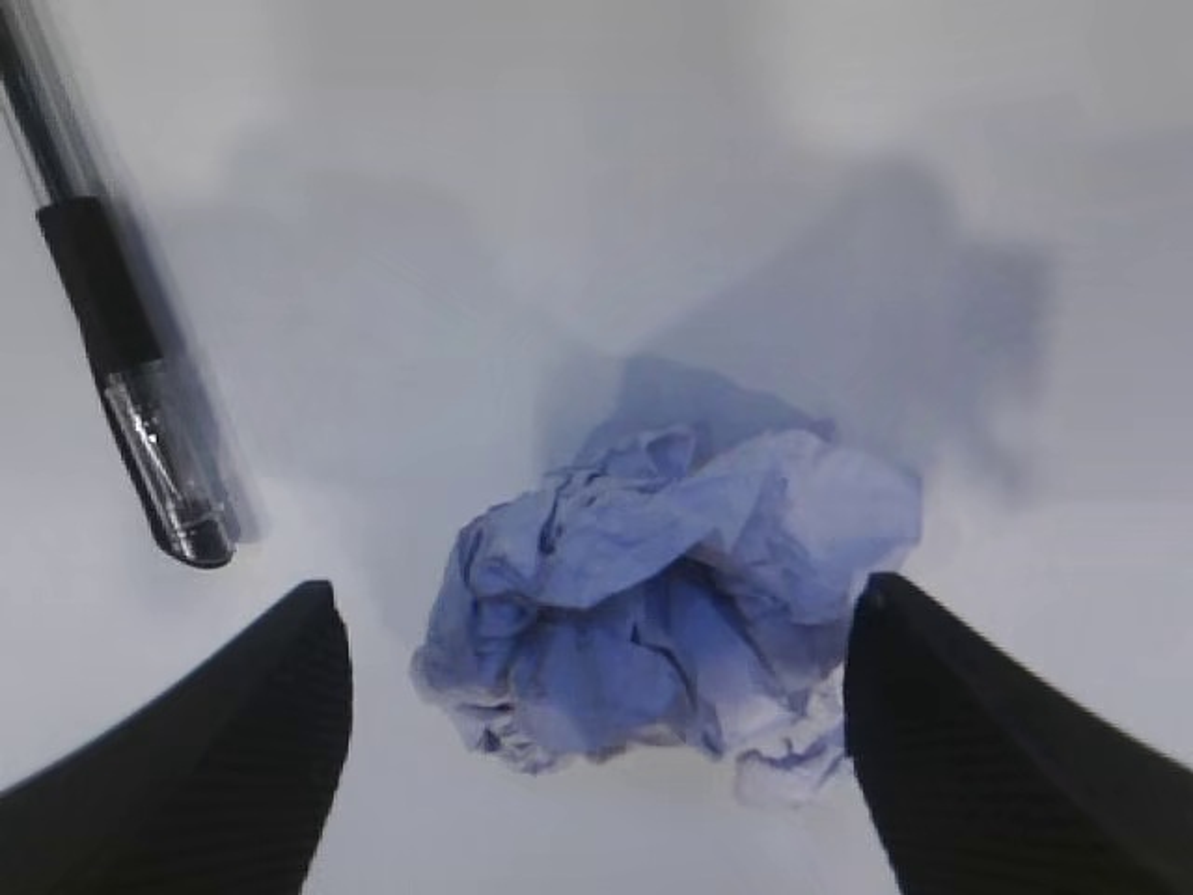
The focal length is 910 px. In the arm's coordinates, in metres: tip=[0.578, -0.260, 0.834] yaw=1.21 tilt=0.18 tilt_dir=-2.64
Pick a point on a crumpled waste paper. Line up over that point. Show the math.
Crumpled waste paper: pixel (671, 597)
Spot straight below the gripper: (591, 604)
Gap right in the image ~ 0.011 m
Gap up in the image ~ 0.000 m
Image right, in the arm's axes = (cos(yaw), sin(yaw)) = (cos(1.21), sin(1.21)) = (0.353, 0.936)
Image up, in the arm's axes = (-sin(yaw), cos(yaw)) = (-0.936, 0.353)
Move = gap right * image right + gap up * image up = 0.011 * (0.353, 0.936) + 0.000 * (-0.936, 0.353) = (0.004, 0.010) m
Goal = tip + move = (0.578, -0.260) + (0.004, 0.010) = (0.582, -0.250) m
Distance to move = sqrt(0.004**2 + 0.010**2) = 0.011 m
Lined up already (within 0.02 m)? 0.011 < 0.02, so yes
